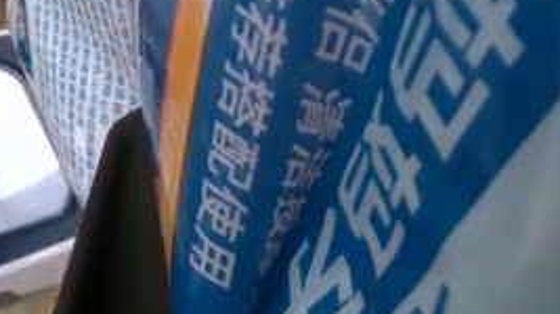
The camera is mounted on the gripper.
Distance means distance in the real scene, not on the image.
the point at <248, 120> / the point at <294, 294> distance:
0.8 inches
depth at the point at <248, 120>:
2.7 inches
the point at <254, 15> camera range:
2.6 inches
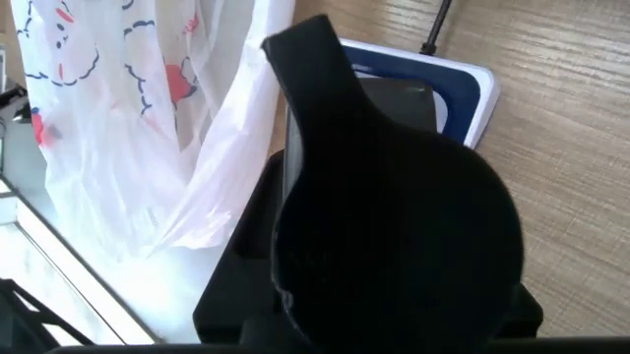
the point at <572, 110> / the point at <37, 27> distance:
13.8 inches
depth at the point at <37, 27>:
8.6 inches
the point at <147, 40> camera range:
11.5 inches
